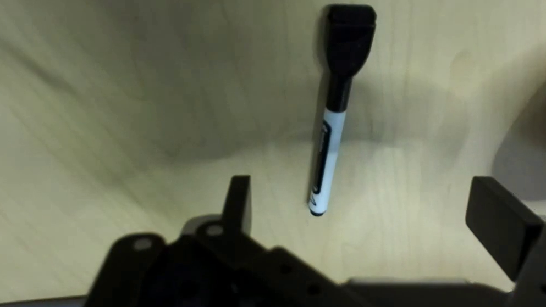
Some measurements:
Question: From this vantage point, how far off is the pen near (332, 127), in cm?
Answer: Estimated at 19.3 cm.

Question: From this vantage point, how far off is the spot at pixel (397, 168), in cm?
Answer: Estimated at 22.5 cm.

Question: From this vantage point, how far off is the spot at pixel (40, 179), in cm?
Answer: Estimated at 21.2 cm.

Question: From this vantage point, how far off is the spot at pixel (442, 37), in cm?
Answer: Estimated at 17.2 cm.

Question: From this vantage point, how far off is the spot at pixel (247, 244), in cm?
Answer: Estimated at 10.9 cm.

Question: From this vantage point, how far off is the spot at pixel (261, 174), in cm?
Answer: Estimated at 22.0 cm.

